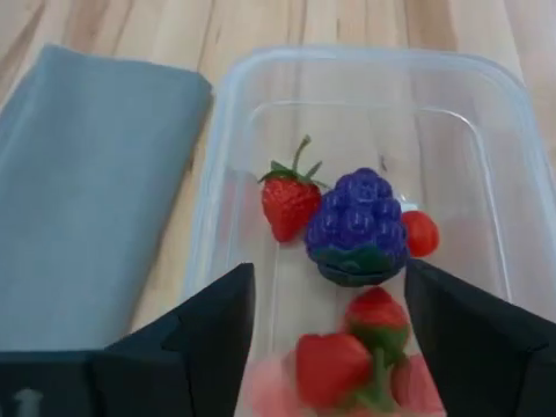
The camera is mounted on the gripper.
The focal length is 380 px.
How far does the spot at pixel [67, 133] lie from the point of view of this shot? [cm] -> About 22.5 centimetres from the camera.
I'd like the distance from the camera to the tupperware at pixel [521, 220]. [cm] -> I'd say 21.2 centimetres.
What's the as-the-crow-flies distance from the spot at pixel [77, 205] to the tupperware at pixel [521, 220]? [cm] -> Looks like 25.3 centimetres.
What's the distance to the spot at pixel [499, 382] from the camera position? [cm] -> Roughly 6.2 centimetres.
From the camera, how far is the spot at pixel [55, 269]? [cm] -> Its depth is about 19.6 centimetres.
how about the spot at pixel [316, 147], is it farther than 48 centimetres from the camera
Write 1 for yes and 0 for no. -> 0
